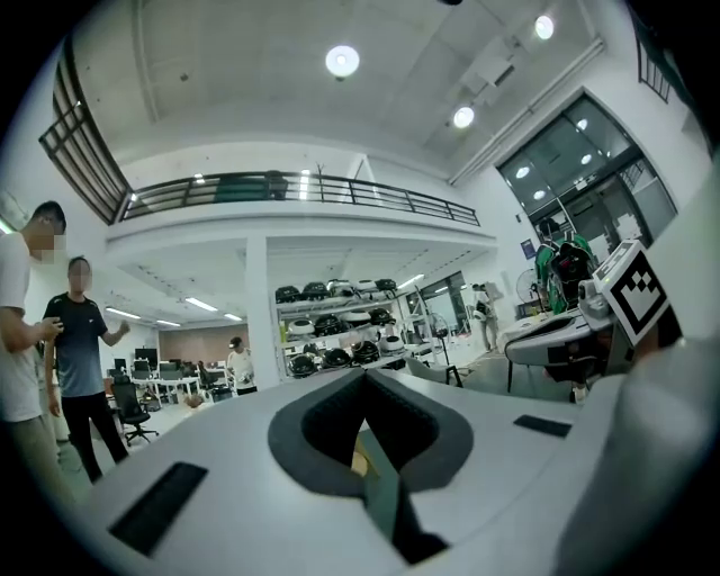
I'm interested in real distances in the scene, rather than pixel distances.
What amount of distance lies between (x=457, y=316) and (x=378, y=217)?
4.728m

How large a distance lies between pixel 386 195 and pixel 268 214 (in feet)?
6.994

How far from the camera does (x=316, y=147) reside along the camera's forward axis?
10.647 ft

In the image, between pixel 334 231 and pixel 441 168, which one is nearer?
pixel 334 231

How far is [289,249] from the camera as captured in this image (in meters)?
2.612

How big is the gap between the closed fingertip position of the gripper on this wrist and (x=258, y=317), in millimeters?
1735

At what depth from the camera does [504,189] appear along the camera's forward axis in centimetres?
343.6

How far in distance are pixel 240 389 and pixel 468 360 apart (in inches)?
193.53

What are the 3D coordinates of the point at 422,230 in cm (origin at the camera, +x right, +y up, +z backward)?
(103.0, 94.3, -275.1)

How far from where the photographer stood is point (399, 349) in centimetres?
206.4

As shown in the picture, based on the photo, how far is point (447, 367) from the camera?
1423 millimetres

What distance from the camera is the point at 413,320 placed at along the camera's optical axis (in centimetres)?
227.9

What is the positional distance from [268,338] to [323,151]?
4162mm

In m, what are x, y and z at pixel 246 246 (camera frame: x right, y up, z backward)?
(-1.269, 0.421, -1.646)

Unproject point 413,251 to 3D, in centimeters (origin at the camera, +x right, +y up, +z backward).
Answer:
(116.7, 76.8, -375.3)

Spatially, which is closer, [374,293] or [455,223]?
[374,293]

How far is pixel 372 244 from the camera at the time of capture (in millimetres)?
2530

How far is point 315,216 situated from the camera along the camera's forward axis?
2.065m

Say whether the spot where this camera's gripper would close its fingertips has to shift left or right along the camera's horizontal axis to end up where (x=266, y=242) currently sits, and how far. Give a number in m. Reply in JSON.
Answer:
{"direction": "left", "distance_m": 1.103}

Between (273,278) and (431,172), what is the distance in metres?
5.062

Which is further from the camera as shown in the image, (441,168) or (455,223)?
(441,168)

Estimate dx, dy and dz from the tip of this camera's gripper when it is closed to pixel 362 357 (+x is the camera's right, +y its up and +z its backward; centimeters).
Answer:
(-0.1, -81.6, -184.5)

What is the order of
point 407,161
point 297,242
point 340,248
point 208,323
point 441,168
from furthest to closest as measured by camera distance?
point 208,323
point 441,168
point 407,161
point 340,248
point 297,242

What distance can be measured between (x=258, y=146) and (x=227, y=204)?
8.031 feet

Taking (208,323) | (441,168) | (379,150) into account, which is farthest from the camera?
(208,323)

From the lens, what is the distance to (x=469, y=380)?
7.307 ft

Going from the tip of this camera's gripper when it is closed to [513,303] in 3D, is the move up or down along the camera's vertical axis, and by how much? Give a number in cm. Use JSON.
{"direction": "down", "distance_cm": 39.5}
